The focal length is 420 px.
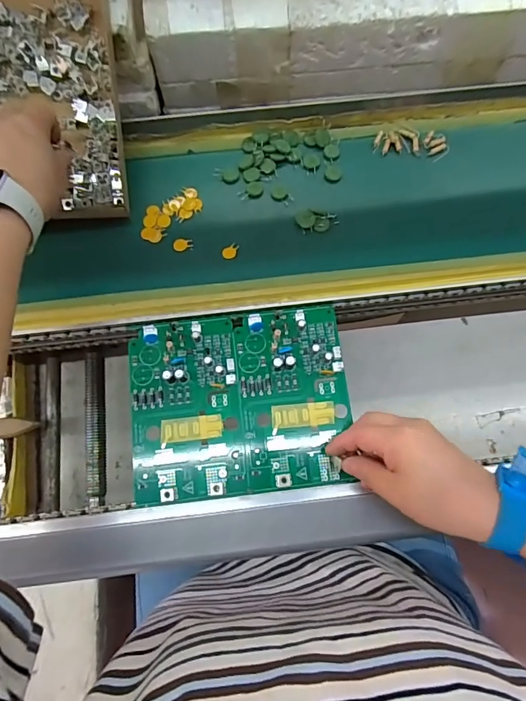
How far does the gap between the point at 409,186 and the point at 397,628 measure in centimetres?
38.9

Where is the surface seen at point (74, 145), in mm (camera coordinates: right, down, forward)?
(-180, -196, 401)

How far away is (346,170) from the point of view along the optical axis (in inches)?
16.93

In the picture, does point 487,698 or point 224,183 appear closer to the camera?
point 487,698

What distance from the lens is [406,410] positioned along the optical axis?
46.5 centimetres

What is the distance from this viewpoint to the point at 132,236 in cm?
40.5

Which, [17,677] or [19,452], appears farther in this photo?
[19,452]

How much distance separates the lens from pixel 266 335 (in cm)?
39.2

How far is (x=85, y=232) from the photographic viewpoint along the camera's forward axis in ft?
1.250

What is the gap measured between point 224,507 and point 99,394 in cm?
19.5

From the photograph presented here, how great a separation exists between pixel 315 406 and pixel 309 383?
0.069ft

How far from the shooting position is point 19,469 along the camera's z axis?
0.431 m

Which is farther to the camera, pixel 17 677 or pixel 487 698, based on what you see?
pixel 17 677

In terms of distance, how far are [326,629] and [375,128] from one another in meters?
0.451

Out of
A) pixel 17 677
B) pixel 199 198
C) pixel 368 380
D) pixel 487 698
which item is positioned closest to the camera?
pixel 487 698

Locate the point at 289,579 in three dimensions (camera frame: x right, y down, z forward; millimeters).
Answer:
(22, 196, 358)

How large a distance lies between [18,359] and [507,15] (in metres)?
0.623

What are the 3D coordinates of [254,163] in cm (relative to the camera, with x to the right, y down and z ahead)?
(-0.9, -19.1, 43.0)

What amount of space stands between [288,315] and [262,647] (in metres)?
0.256

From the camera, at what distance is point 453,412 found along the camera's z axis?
0.472 m

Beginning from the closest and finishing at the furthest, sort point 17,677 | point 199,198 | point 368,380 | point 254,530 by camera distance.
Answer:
point 17,677, point 254,530, point 199,198, point 368,380

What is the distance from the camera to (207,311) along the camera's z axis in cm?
39.3

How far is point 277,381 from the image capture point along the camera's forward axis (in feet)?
1.252
